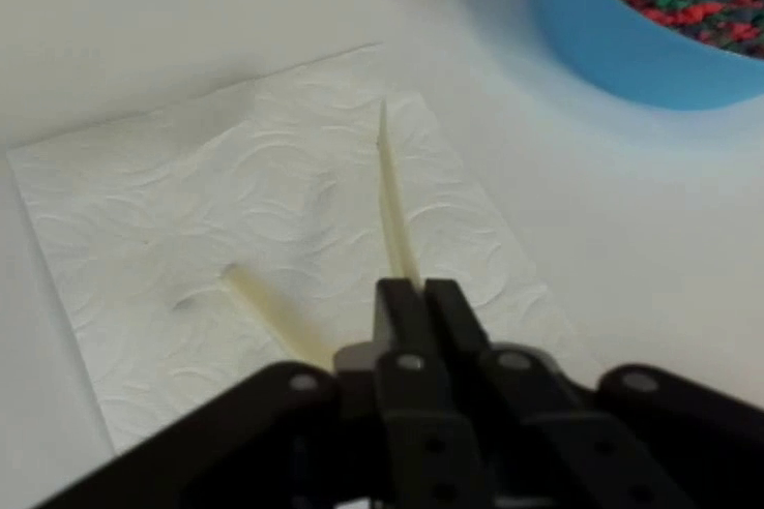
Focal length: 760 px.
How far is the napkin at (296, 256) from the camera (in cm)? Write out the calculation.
True size ≈ 18.0 cm
Edges: (68, 321), (491, 201)
Size in the image = √((491 - 68)² + (321 - 201)²) = 440 px
Depth = focal length × true size / size in the image = 760 × 18.0 / 440 = 31.1 cm
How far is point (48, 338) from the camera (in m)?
0.276
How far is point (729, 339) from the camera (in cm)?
30.4
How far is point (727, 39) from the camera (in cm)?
32.4
